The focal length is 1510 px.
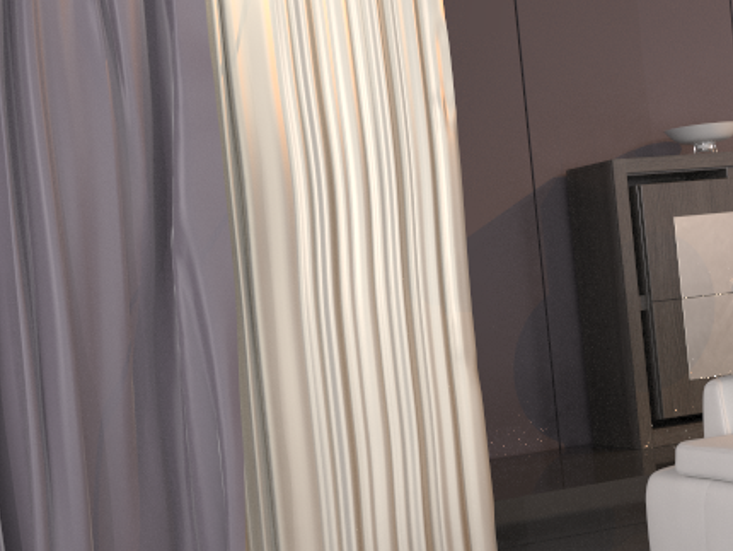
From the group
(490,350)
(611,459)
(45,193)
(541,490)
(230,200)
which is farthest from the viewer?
(490,350)

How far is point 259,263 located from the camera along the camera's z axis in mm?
4217

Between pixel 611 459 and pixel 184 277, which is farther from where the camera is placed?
pixel 611 459

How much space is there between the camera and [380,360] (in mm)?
4356

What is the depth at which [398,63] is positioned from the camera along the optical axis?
4417mm

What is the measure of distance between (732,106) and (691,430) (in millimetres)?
1447

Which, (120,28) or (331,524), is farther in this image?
(331,524)

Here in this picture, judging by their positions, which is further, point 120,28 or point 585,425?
point 585,425

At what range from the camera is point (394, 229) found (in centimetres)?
436

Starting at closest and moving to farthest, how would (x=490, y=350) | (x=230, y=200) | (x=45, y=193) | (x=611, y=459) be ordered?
(x=45, y=193), (x=230, y=200), (x=611, y=459), (x=490, y=350)

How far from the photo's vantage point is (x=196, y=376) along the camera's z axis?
4033 millimetres

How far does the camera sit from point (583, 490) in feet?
15.5

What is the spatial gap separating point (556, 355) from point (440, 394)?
1533mm

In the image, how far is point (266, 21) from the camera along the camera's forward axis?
14.0 ft

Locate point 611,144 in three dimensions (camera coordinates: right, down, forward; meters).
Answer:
(0.97, -0.52, 5.97)

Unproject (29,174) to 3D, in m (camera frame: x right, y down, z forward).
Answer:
(-0.84, -0.25, 3.88)

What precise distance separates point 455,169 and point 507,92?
4.71ft

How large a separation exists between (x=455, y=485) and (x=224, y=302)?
3.00ft

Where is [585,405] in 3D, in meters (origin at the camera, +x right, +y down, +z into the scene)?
(0.86, 0.51, 5.88)

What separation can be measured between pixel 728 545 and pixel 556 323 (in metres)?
2.44

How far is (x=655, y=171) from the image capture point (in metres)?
5.60

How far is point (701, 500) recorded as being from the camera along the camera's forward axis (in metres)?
3.56

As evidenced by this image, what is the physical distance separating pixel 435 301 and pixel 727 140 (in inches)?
89.5
